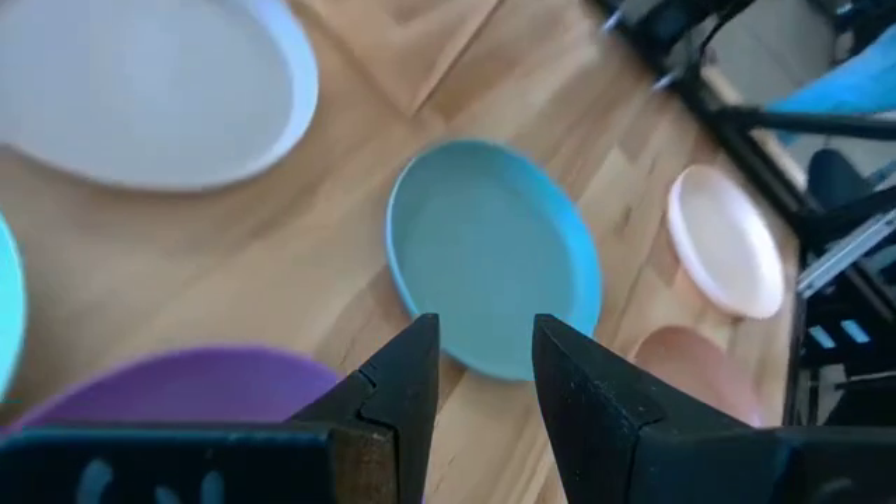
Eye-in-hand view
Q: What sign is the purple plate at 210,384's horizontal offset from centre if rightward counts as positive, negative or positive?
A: Negative
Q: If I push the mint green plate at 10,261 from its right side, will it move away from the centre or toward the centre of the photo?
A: Away from the centre
